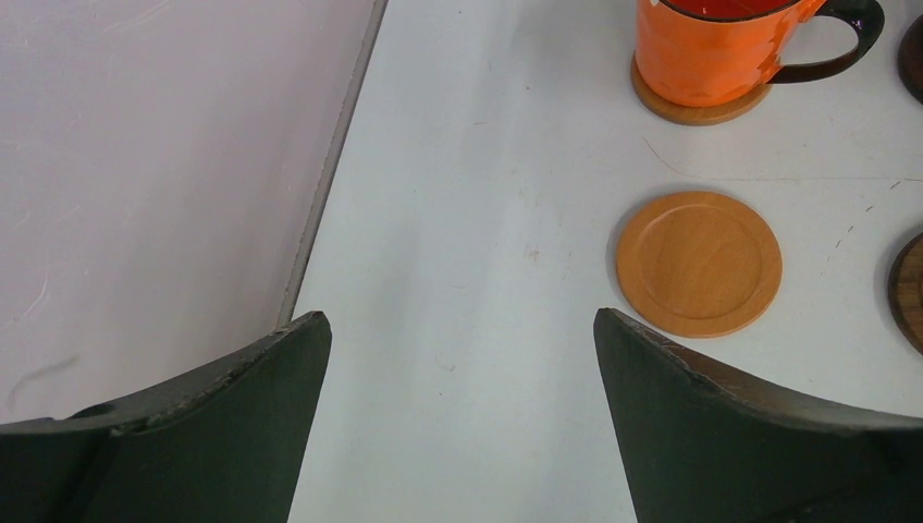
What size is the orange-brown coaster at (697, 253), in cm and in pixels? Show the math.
Real span ≈ 8.8 cm
Opposite edges: (698, 192), (698, 337)
Span in pixels = 337 - 192 = 145 px
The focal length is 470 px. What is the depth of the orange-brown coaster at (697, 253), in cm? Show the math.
Depth = focal length · real span / span in pixels = 470 · 8.8 / 145 = 28.5 cm
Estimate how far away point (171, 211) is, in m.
0.299
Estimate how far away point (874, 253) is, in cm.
25.5
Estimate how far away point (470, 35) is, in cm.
37.5
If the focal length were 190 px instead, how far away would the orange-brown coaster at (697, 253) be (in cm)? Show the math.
Depth = focal length · real span / span in pixels = 190 · 8.8 / 145 = 11.5 cm
